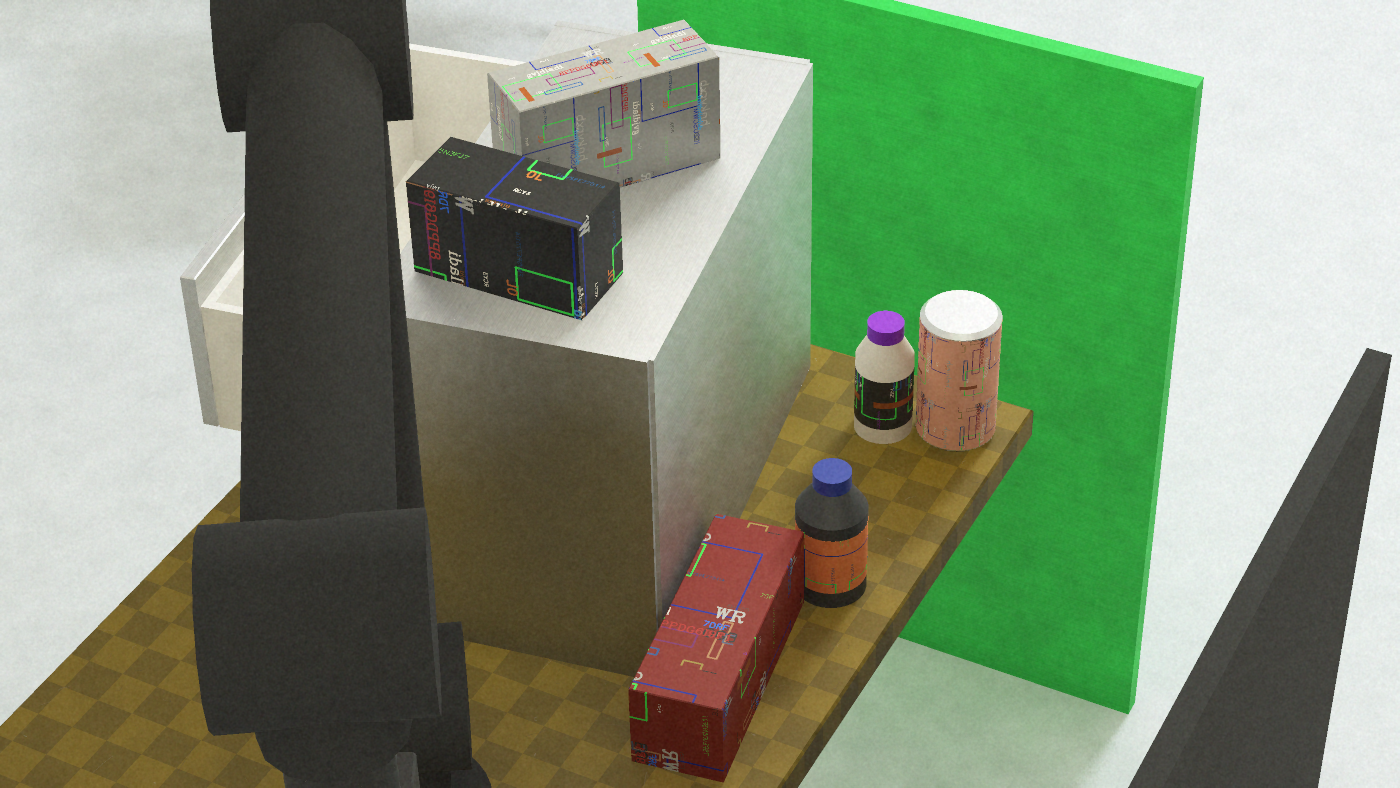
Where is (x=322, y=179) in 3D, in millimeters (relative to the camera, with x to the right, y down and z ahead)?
(-202, -115, 1535)

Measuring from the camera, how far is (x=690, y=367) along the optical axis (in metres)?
2.05

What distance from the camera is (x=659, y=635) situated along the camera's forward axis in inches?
81.72

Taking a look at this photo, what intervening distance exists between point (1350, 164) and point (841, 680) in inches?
75.47

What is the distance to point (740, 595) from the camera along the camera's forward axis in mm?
2107

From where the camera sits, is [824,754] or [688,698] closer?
[688,698]

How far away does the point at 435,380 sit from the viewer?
202.5 centimetres

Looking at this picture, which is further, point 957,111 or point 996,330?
point 957,111

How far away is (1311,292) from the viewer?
11.818 ft

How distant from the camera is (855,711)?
3.04 m

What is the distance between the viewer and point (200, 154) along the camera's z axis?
152.99 inches

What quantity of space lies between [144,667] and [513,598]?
0.29 meters

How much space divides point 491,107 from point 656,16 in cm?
71.9

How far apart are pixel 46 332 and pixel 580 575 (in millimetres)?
1664

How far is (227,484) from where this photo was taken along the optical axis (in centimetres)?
334.6

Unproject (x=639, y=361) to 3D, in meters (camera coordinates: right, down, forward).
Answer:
(-0.041, -0.022, 1.954)

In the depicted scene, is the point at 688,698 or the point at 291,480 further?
the point at 688,698

